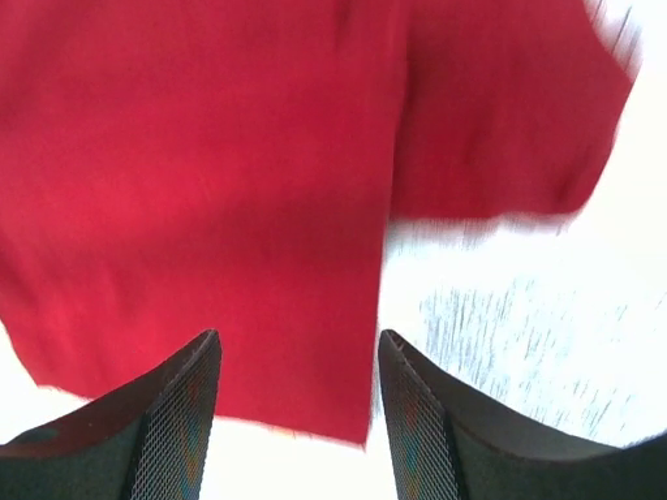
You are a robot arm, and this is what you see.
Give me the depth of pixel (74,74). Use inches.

In this image, the depth of pixel (74,74) is roughly 7.9 in.

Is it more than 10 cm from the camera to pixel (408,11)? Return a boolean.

true

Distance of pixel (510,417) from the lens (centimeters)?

In camera coordinates, pixel (510,417) has a depth of 8.5 cm.

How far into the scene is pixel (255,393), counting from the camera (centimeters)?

The distance from the camera to pixel (255,393) is 23.7 cm.

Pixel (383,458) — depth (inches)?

Pixel (383,458) has a depth from the camera of 9.3 in.

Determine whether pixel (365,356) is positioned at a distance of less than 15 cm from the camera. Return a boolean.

false

